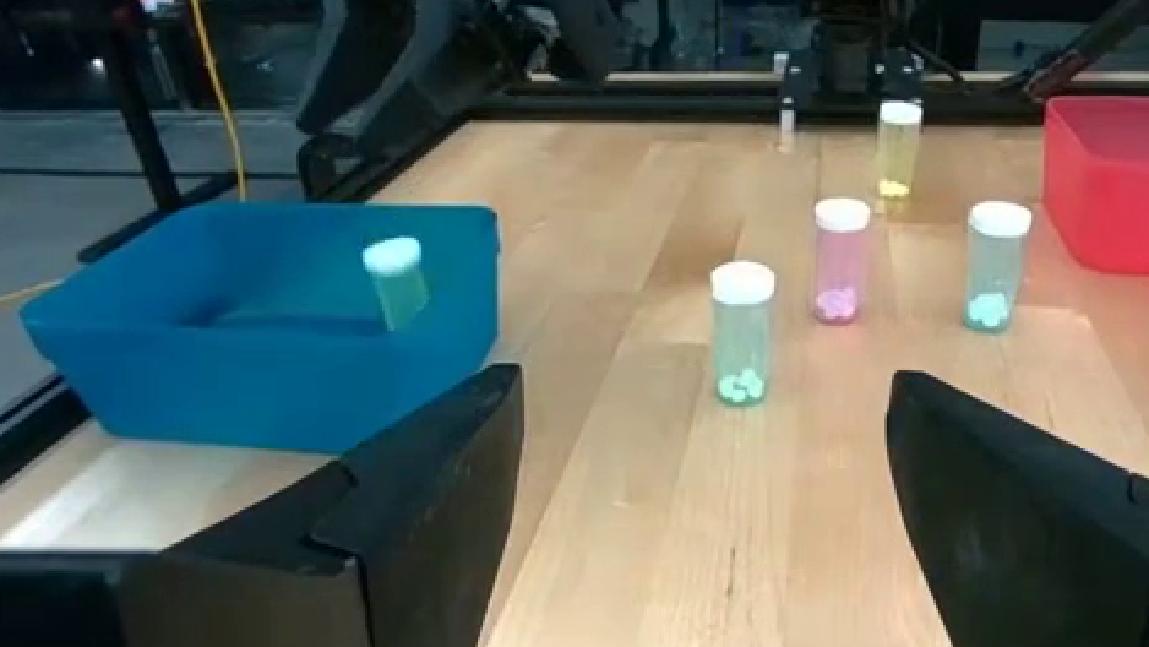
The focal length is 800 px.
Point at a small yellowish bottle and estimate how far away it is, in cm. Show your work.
Location: (900, 111)
Edges: (900, 101), (900, 199)
Apparent span = 199 - 101 = 98 px
True span: about 6.9 cm
Distance from the camera = focal length * true span / apparent span = 800 * 6.9 / 98 = 56.3 cm
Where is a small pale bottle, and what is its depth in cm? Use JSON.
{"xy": [393, 258], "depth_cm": 37.4}
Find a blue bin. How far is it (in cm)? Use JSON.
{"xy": [214, 336], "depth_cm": 31.5}
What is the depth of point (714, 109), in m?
0.76
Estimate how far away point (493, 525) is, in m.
0.09
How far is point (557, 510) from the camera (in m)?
0.31
